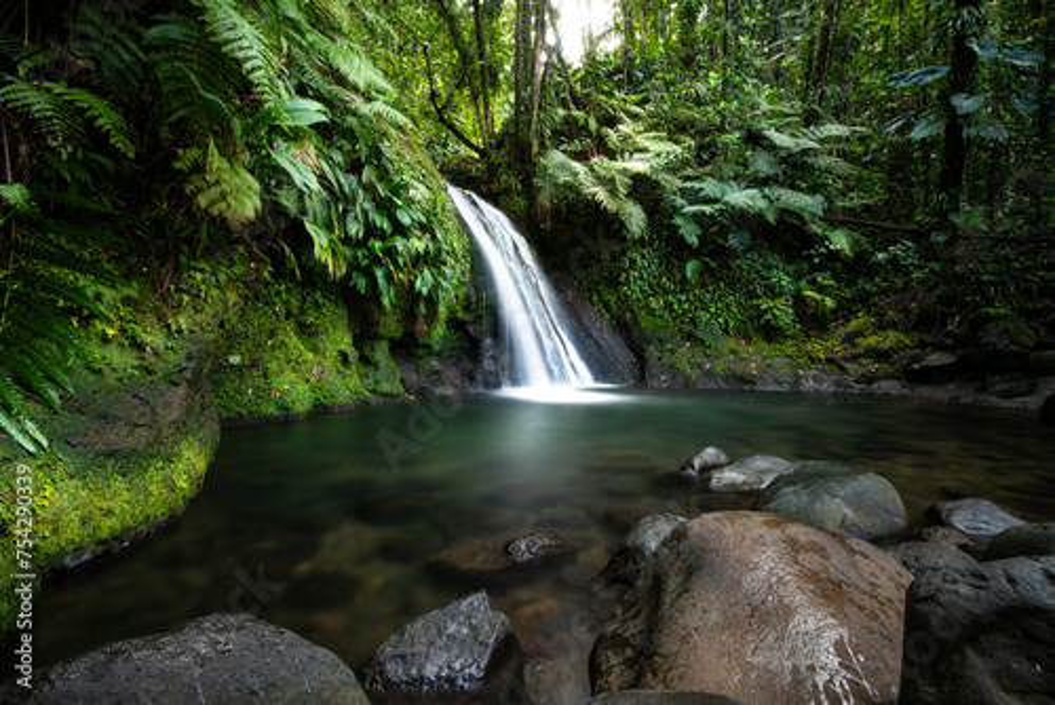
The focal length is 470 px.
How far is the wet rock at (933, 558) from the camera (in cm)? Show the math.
Edge pixels: (888, 549), (978, 563)
Real size: about 39.2 cm
Apparent size = sqrt((978 - 888)^2 + (563 - 549)^2) = 91 px
Distance = focal length * real size / apparent size = 470 * 39.2 / 91 = 202.5 cm
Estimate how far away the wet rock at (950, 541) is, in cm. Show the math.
Edge pixels: (920, 536), (980, 552)
Real size: about 34.7 cm
Apparent size = sqrt((980 - 920)^2 + (552 - 536)^2) = 62 px
Distance = focal length * real size / apparent size = 470 * 34.7 / 62 = 263.0 cm
